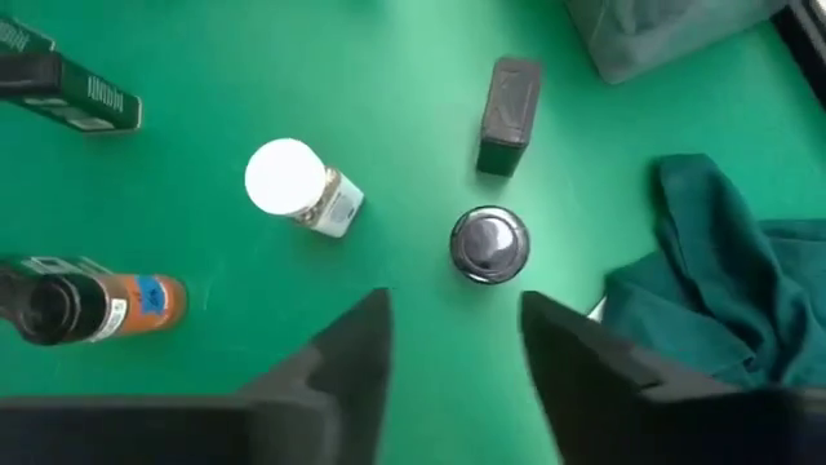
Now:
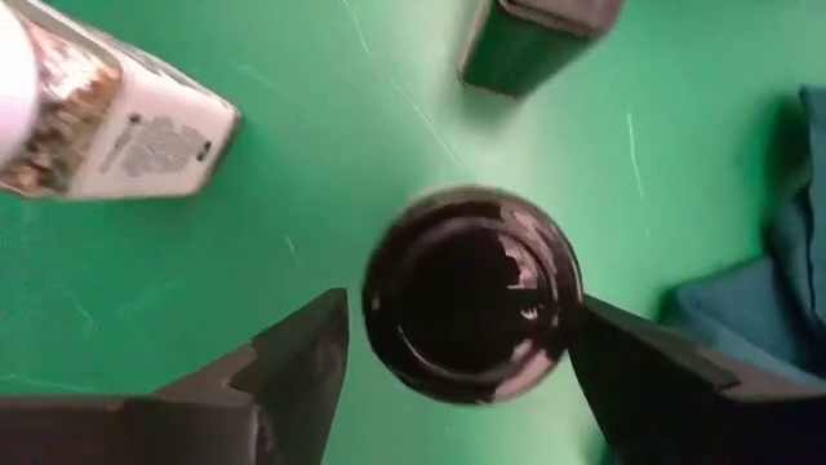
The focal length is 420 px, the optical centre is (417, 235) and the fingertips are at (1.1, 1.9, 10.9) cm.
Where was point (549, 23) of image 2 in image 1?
[505, 144]
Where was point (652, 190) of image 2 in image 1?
[589, 215]
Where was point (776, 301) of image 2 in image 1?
[668, 269]
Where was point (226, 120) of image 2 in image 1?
[360, 199]
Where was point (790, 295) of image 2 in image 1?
[675, 266]
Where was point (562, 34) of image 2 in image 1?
[511, 147]
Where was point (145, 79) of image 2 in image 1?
[344, 180]
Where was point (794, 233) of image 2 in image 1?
[669, 231]
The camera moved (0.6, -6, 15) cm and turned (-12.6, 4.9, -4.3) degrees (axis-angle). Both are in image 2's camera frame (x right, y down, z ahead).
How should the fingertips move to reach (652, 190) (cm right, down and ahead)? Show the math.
In image 1: (589, 215)
Lens distortion: small
With the camera's turn undone = (589, 215) rotated by (12.6, -4.9, 4.3) degrees = (557, 134)
Parallax in x = 557 - 652 = -95 px
Pixels from centre = 557 - 417 = 140 px
Depth = (focal length × move right - pixels from centre × move ahead) / parallax = (420 × 0.6 - 140 × 15) / (-95) = (252 - 2100) / (-95) = -1848 / (-95) = 19.5 cm
Right of the camera = (x - centre x) × depth / focal length = (652 - 417) × 19.5 / 420 = 10.9 cm
Down from the camera = (y - centre y) × depth / focal length = (190 - 235) × 19.5 / 420 = -2.1 cm
Offset = (right, down, depth) - fingertips = (10.9, -2.1, 19.5) - (1.1, 1.9, 10.9) = (9.8, -4.0, 8.6) cm
Between the fingers? no
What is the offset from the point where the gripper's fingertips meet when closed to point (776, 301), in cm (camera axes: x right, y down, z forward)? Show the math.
In image 1: (668, 269)
Lens distortion: small
With the camera's turn undone = (668, 269) rotated by (12.6, -4.9, 4.3) degrees = (622, 193)
Parallax in x = 622 - 776 = -154 px
Pixels from centre = 622 - 417 = 205 px
Depth = (focal length × move right - pixels from centre × move ahead) / parallax = (420 × 0.6 - 205 × 15) / (-154) = (252 - 3075) / (-154) = -2823 / (-154) = 18.3 cm
Right of the camera ≈ 15.8 cm
Down from the camera ≈ 2.9 cm
Offset = (right, down, depth) - fingertips = (15.8, 2.9, 18.3) - (1.1, 1.9, 10.9) = (14.7, 1.0, 7.4) cm
Between the fingers? no
